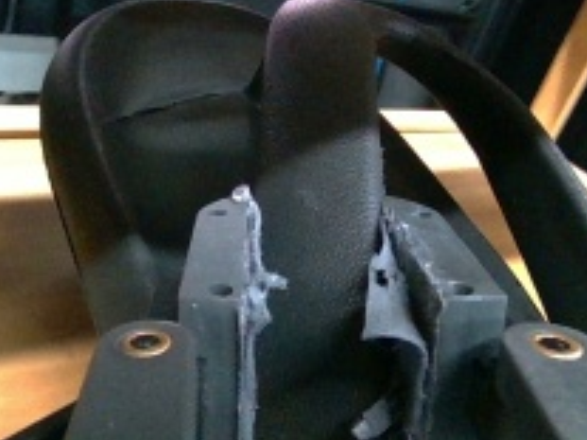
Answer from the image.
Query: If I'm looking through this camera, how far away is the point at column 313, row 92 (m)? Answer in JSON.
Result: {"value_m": 0.133}
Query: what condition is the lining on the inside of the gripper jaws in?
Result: torn and peeling
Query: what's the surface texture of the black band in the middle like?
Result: pebbly, leather-like grain
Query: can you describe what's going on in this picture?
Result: a dark two-jaw gripper is reaching in from the bottom, with a black curved band between its jaws. the band seems to belong to a larger black item with another curved strip on the right. light brown wood-coloured surfaces show behind it.
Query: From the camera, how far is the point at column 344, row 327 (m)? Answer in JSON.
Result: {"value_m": 0.093}
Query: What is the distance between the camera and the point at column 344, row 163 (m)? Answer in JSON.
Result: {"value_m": 0.116}
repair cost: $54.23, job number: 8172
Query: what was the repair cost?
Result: $54.23
